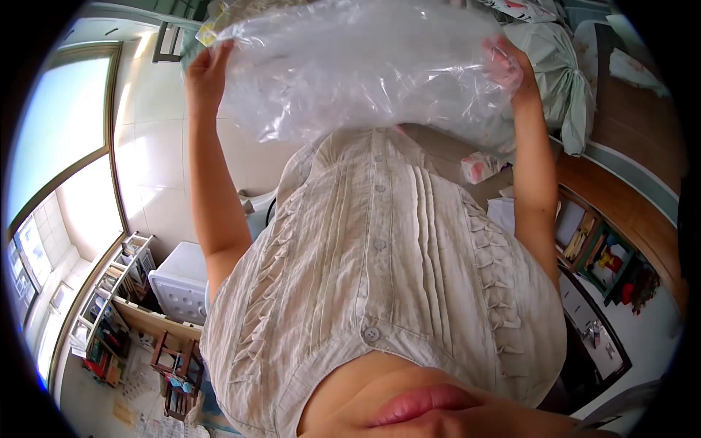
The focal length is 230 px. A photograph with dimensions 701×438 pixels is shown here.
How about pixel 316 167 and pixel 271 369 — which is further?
pixel 316 167

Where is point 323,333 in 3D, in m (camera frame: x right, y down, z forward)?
(-0.024, 0.087, 0.168)

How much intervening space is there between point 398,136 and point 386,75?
144 millimetres

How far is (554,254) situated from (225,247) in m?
0.484

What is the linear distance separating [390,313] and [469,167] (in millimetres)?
1458

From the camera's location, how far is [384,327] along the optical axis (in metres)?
0.163

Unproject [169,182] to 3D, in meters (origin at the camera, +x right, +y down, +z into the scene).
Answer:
(-2.138, -0.528, 1.917)

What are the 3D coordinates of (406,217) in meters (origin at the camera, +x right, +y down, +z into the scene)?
(0.063, -0.012, 0.258)

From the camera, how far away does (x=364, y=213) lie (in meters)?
0.262

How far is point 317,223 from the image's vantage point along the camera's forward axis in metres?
0.252

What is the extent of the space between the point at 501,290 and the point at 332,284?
17.0cm

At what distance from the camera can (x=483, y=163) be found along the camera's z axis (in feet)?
4.319

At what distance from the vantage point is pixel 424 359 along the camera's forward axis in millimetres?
144

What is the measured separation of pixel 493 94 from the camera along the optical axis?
225mm

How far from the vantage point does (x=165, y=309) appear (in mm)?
1168

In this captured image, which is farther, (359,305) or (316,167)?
(316,167)

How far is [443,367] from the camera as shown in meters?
0.139

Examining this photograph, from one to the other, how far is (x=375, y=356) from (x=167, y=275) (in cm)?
155.3

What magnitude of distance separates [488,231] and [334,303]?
0.597 ft

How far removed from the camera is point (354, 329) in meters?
0.166
